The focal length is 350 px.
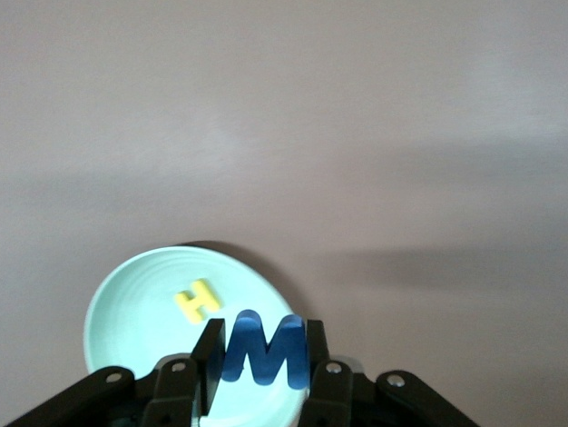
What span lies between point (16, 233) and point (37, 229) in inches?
0.92

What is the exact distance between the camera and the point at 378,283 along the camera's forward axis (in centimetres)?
29.0

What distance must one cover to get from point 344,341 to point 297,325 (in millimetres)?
176

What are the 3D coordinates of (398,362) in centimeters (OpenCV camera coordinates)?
(9.8, 12.7, 29.8)

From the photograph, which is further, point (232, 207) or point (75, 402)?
point (232, 207)

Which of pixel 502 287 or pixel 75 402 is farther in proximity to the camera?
pixel 502 287

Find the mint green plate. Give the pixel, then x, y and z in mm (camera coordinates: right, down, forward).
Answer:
(130, 313), at (-141, 92, 321)

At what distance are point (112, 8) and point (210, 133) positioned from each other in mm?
128

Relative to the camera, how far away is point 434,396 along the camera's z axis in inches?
3.95

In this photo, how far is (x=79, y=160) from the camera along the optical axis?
0.31m

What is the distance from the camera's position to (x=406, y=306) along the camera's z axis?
0.29 meters

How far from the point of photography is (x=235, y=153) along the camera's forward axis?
0.954 ft

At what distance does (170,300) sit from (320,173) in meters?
0.17

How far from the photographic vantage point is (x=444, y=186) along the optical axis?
0.885 feet

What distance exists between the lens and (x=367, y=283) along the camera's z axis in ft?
0.95

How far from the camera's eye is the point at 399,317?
0.29 meters

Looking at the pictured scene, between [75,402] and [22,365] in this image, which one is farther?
[22,365]

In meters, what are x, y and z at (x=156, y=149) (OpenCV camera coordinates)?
(-0.109, -0.055, 0.301)
